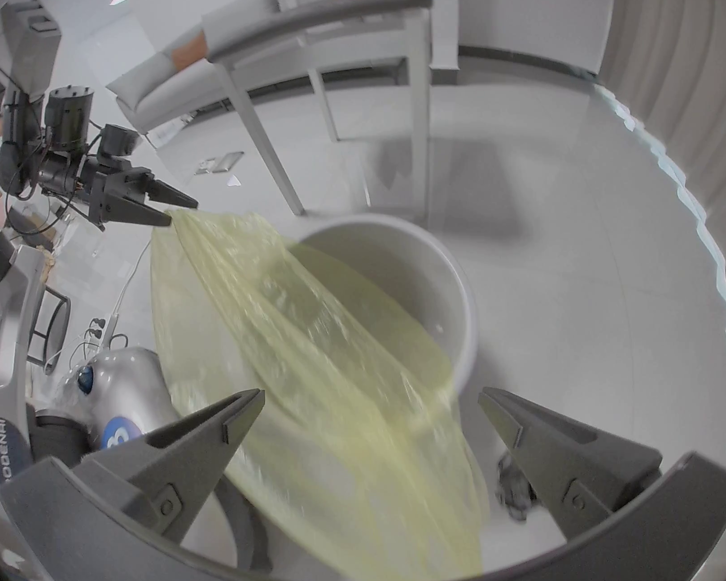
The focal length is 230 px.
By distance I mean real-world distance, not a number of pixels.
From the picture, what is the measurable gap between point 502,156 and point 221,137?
4.577 ft

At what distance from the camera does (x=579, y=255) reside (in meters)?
0.41

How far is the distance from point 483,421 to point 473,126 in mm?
904

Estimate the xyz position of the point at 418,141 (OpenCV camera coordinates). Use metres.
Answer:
(0.101, -0.269, 0.366)

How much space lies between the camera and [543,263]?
426 millimetres

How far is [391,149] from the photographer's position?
678 millimetres

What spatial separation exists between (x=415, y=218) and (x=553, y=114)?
0.94 m

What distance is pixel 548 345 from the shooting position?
36.0 cm

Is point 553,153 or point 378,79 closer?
point 553,153

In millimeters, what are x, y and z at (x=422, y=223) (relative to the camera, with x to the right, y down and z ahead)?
(141, -158, 527)

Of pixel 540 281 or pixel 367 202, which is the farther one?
pixel 367 202

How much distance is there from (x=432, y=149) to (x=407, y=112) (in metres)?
0.31

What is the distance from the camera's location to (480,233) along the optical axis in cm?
48.6

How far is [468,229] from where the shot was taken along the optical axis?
496 millimetres

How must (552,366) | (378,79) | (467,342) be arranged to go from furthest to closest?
1. (378,79)
2. (552,366)
3. (467,342)

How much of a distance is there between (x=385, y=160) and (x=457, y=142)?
0.25 m

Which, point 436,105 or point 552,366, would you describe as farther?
point 436,105

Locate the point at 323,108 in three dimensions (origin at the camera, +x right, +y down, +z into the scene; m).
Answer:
(-0.137, -0.612, 0.649)

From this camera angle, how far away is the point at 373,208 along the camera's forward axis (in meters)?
0.58

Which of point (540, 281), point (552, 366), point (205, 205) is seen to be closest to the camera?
point (552, 366)

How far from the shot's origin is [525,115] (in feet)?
2.22

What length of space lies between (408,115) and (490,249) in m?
0.69

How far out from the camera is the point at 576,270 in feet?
1.32
